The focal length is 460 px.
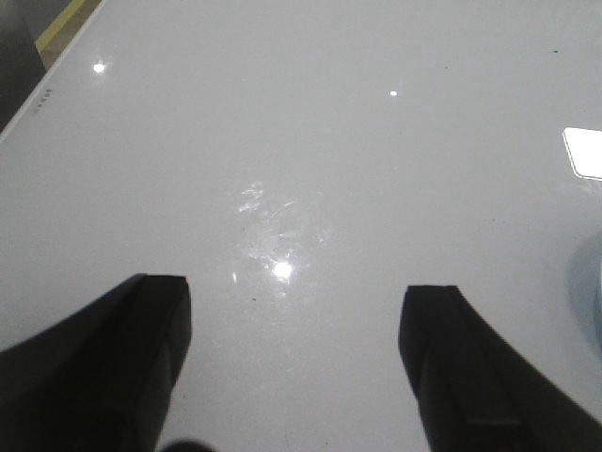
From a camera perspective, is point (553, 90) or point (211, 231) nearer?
point (211, 231)

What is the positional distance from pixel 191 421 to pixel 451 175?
32.6cm

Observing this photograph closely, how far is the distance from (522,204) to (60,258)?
42.2 centimetres

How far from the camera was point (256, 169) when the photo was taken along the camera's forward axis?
18.21 inches

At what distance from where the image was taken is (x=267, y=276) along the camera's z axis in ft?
1.273

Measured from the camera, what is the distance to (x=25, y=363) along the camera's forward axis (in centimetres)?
7.4

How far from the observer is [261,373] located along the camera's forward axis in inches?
13.34

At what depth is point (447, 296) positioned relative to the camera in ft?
0.342

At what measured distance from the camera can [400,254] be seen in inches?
16.04

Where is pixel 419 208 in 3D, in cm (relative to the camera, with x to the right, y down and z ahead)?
(11.2, 0.3, 44.1)

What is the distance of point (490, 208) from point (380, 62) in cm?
24.5

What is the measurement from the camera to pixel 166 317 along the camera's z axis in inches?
3.69

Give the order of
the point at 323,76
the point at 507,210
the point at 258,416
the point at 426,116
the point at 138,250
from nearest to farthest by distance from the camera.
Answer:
the point at 258,416 < the point at 138,250 < the point at 507,210 < the point at 426,116 < the point at 323,76

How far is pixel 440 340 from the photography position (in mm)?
90

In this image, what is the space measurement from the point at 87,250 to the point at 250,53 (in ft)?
1.053

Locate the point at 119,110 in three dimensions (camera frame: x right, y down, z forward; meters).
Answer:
(-0.199, -0.103, 0.506)

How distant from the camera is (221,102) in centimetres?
52.4

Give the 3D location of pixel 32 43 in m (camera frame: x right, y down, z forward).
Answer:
(-0.399, -0.238, 0.688)

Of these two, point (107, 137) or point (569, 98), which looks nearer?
point (107, 137)

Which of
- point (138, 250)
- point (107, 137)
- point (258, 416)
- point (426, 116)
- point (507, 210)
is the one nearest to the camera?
point (258, 416)

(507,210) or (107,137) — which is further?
(107,137)

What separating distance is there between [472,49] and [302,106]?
258 millimetres

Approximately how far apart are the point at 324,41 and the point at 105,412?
0.595 metres
